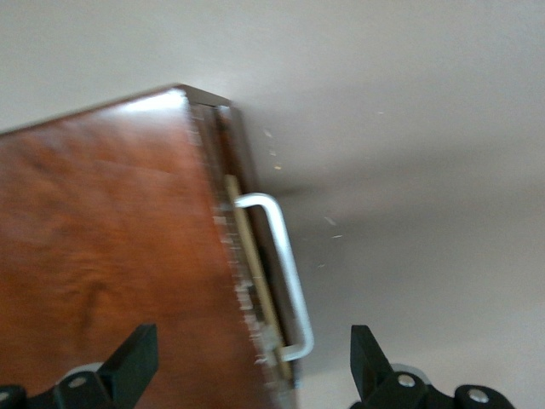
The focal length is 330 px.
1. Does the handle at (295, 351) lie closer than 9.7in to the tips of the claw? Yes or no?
Yes
